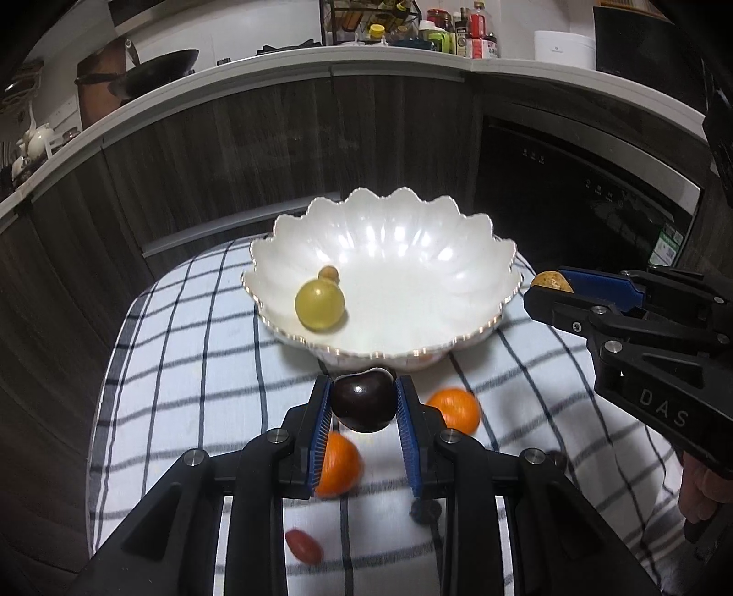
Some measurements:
**The yellow-green round fruit seen at (319, 300) — how wide is it in reality, in millimeters? A rough figure will do. Leave out the unit.**
46

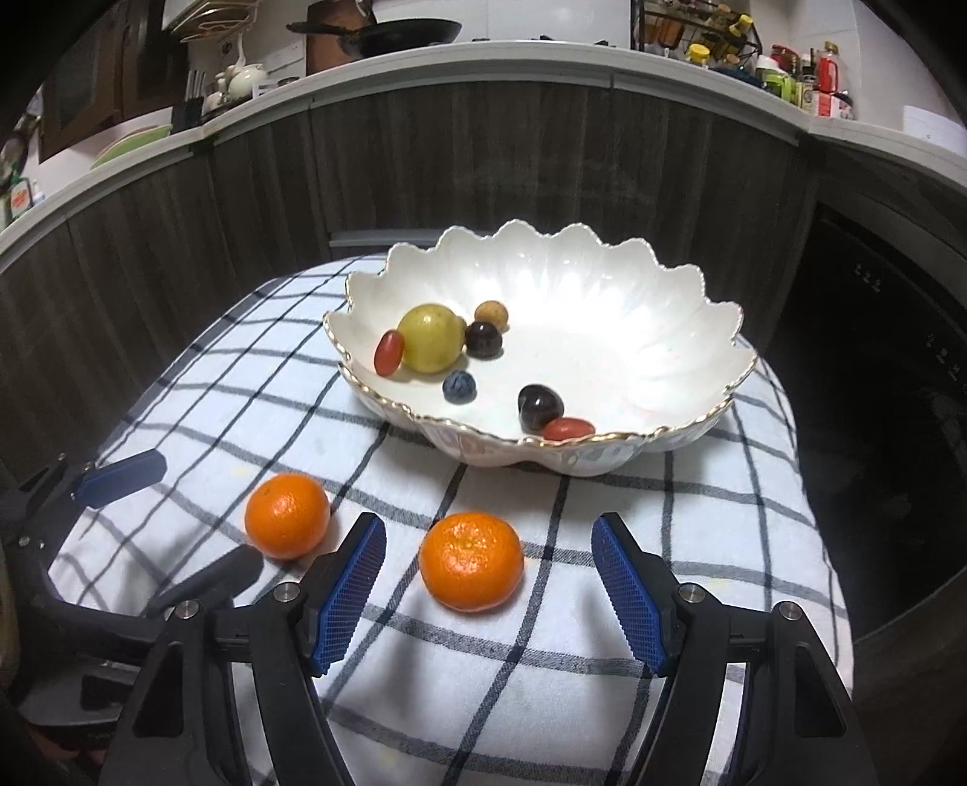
**The green fruit seen at (431, 328) — how wide is it in reality, in millimeters? A rough figure will do. Leave out the unit.**
40

